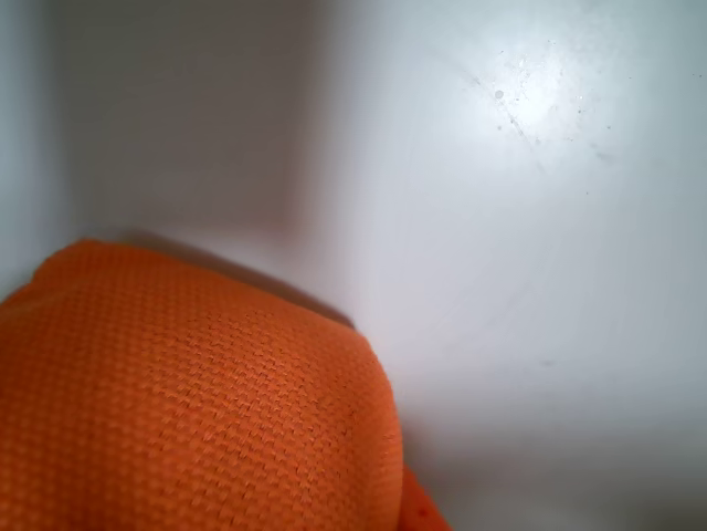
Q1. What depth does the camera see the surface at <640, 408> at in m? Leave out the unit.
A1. 0.094

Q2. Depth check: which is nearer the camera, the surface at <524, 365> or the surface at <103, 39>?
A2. surface at <103, 39>

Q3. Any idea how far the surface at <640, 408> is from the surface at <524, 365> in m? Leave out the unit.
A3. 0.034

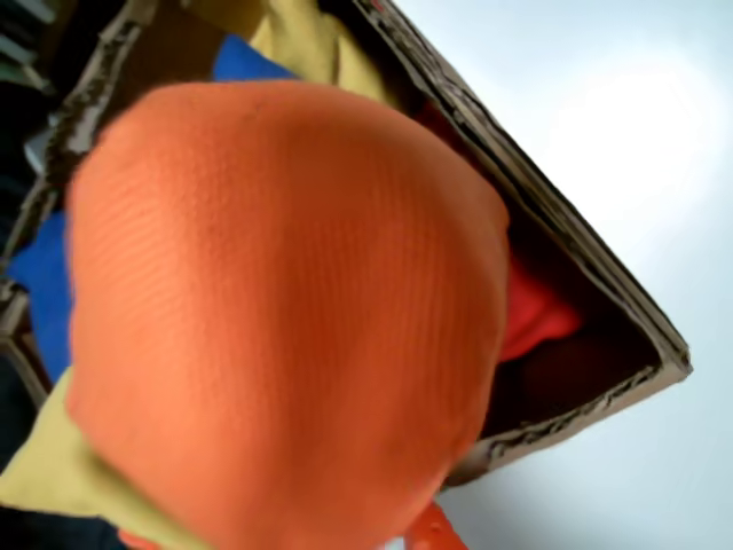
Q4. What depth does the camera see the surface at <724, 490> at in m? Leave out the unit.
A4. 0.148

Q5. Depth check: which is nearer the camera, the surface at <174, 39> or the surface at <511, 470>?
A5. surface at <174, 39>

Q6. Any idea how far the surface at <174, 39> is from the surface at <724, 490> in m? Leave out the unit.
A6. 0.254

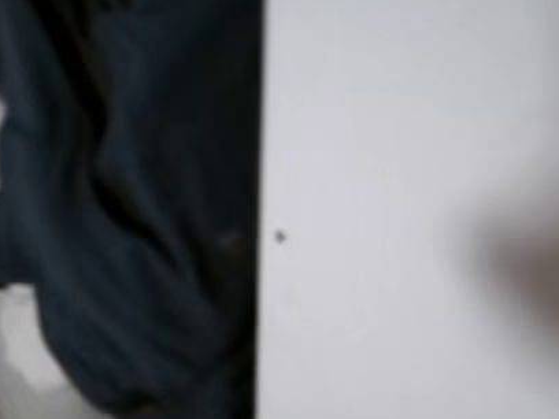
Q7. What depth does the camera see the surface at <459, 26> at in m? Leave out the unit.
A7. 0.163

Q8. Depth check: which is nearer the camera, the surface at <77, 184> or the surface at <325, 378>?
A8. surface at <325, 378>

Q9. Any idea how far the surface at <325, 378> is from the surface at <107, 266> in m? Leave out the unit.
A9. 0.274

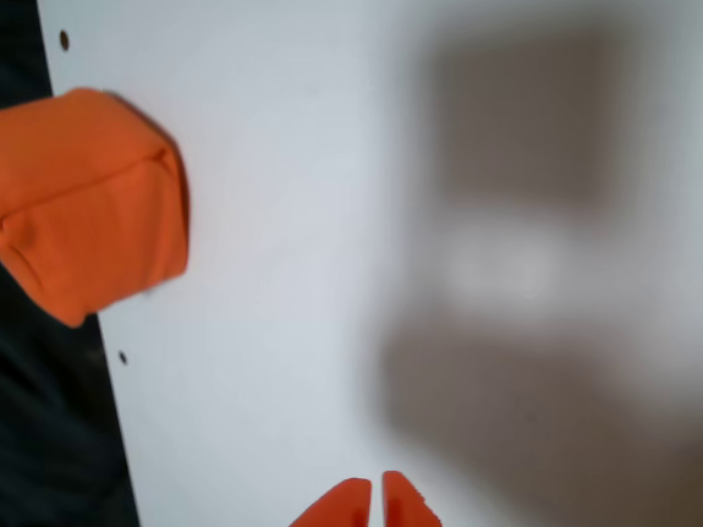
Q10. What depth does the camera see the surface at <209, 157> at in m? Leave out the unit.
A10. 0.137

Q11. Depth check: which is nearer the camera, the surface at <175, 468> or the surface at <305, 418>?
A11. surface at <305, 418>

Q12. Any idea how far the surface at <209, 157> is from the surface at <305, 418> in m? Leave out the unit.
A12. 0.094

